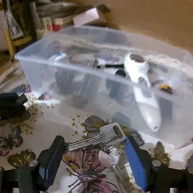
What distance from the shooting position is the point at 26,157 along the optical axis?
0.403 feet

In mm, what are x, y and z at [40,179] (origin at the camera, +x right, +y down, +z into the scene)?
(-34, 50, 59)

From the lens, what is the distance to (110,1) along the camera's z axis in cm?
28.9

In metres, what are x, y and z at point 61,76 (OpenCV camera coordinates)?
(-0.040, -0.024, 0.141)

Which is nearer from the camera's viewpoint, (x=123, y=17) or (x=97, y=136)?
(x=97, y=136)

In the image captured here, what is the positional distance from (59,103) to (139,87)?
0.404 ft

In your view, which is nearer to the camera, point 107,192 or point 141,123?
point 107,192

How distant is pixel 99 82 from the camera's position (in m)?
0.122

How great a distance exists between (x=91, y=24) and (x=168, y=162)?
34.6 cm

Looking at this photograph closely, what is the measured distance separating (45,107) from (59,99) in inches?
1.01

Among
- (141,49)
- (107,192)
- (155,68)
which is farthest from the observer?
(155,68)

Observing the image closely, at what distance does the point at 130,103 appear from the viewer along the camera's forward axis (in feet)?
0.408

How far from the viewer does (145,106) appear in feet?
0.386

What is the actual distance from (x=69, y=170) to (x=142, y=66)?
18.7 centimetres

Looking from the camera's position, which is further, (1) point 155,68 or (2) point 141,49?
(1) point 155,68

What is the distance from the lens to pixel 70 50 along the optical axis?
0.999ft

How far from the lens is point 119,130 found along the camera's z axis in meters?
0.124

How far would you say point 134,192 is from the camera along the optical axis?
0.327 feet

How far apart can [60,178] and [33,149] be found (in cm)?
5.1

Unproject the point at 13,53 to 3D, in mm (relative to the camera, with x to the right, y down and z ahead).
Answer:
(-269, -148, 330)

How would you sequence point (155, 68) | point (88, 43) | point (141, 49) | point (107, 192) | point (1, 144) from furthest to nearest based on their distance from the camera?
point (88, 43)
point (155, 68)
point (141, 49)
point (1, 144)
point (107, 192)

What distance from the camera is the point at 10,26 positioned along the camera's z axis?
9.07 inches

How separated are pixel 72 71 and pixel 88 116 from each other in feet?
0.223
